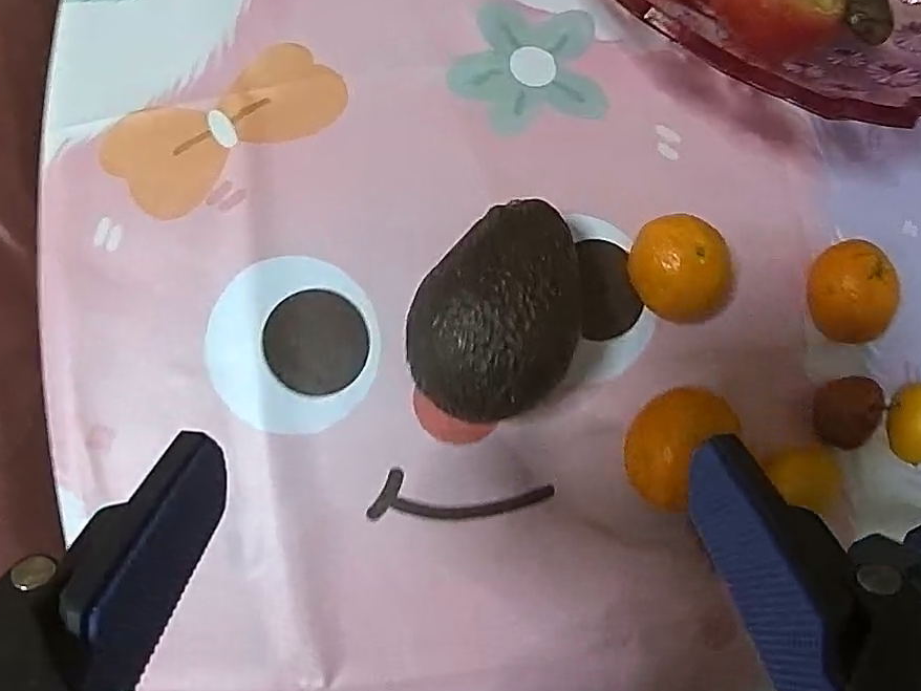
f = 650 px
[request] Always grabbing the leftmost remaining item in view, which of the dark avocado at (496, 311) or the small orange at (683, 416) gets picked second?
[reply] the small orange
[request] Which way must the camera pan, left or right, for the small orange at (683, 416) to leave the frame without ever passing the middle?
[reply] left
